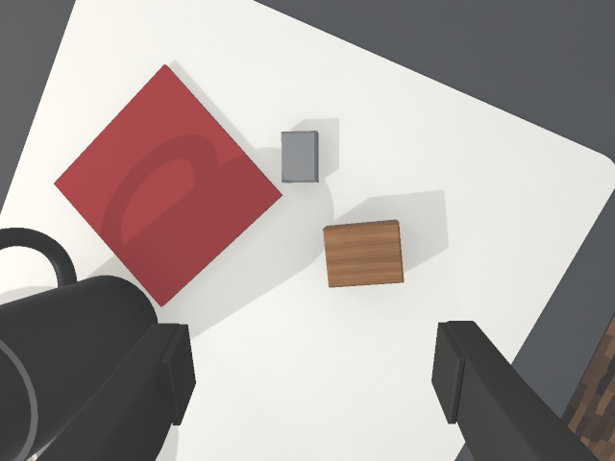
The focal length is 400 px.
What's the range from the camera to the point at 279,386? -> about 249 mm
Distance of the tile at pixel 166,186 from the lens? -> about 243 mm
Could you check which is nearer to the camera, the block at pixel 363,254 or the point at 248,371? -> the block at pixel 363,254
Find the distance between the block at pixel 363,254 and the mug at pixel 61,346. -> about 149 mm
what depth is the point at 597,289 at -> about 219 mm
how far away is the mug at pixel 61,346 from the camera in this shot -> about 181 mm
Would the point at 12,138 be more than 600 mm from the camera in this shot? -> no
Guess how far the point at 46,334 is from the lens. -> about 179 mm
